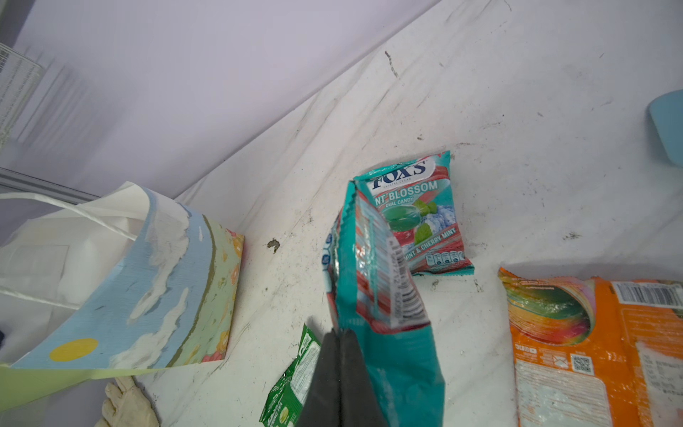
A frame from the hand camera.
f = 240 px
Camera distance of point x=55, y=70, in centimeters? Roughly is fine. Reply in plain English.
The scene depth at point x=55, y=70 is 42 cm.
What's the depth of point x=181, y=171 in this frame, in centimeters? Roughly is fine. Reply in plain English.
The distance from the camera to point x=181, y=171 is 67 cm.
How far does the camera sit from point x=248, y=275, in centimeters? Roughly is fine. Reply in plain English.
In this image, the depth of point x=248, y=275 is roughly 45 cm.
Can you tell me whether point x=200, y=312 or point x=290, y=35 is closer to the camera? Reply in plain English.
Out of point x=200, y=312 and point x=290, y=35, closest to the camera is point x=200, y=312.
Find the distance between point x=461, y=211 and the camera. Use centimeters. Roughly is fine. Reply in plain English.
Point x=461, y=211 has a depth from the camera of 30 cm.
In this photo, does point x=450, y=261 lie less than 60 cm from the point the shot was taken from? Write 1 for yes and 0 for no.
1
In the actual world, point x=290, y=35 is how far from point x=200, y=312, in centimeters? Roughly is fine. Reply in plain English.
distance from point x=290, y=35 to point x=200, y=312 is roughly 46 cm
